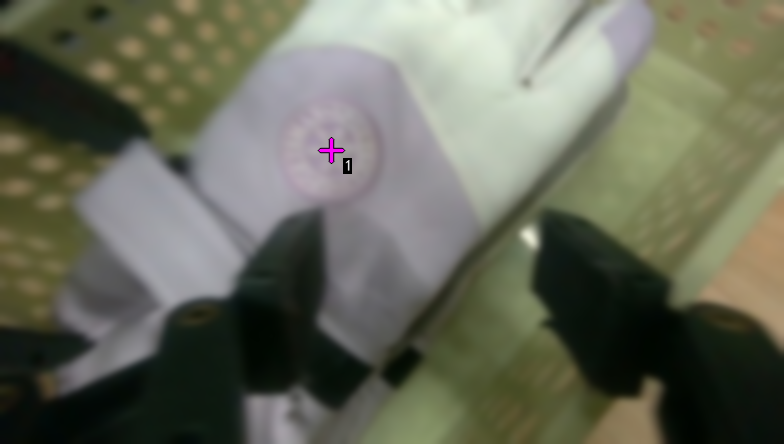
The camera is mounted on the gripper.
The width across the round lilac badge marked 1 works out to 2.4 centimetres.
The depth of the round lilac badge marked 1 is 10.1 centimetres.
